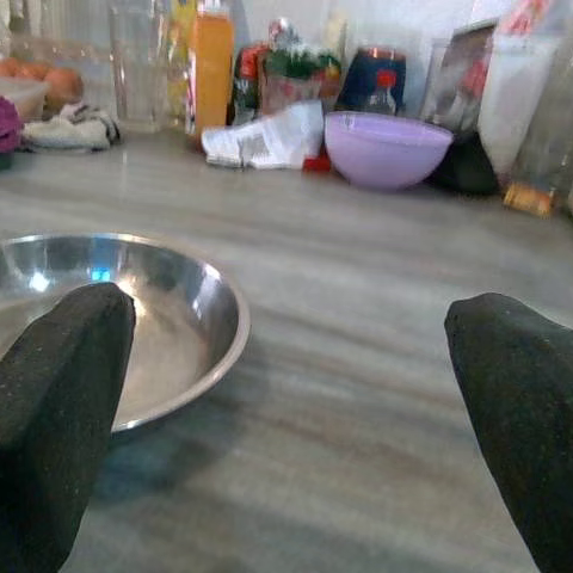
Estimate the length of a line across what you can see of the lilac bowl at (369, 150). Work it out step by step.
True size ≈ 12.0 cm
Opposite edges: (326, 146), (442, 157)
Size in pixels = sqrt((442 - 326)^2 + (157 - 146)^2) = 117 px
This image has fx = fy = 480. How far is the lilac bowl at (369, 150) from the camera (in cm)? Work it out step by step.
Distance from the camera = focal length * true size / size in pixels = 480 * 12.0 / 117 = 49.2 cm
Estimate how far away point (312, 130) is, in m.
0.584
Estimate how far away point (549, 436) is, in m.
0.067
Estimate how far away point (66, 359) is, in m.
0.068
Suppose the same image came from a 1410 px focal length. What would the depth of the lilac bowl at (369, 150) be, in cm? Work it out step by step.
Distance from the camera = focal length * true size / size in pixels = 1410 * 12.0 / 117 = 144.6 cm
